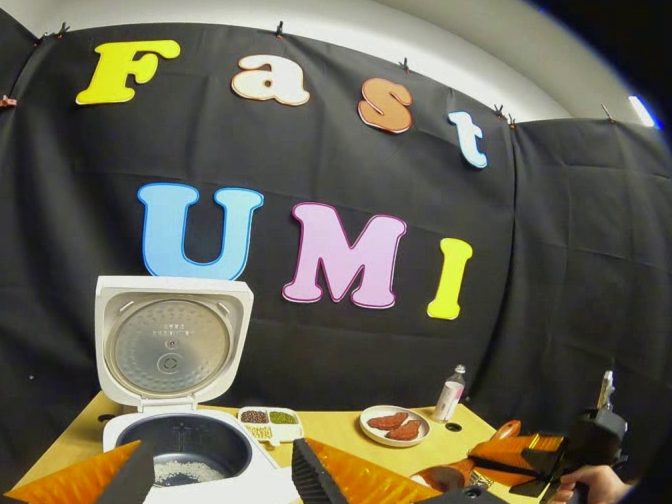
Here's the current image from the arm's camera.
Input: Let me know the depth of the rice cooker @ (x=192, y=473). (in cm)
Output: 37.0
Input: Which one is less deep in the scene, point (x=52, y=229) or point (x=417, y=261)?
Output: point (x=52, y=229)
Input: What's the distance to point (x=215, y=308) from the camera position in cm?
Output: 43.3
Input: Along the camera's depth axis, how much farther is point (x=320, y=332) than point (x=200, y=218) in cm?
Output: 12.7
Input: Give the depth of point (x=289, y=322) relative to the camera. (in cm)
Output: 83.5
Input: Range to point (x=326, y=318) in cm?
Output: 87.8
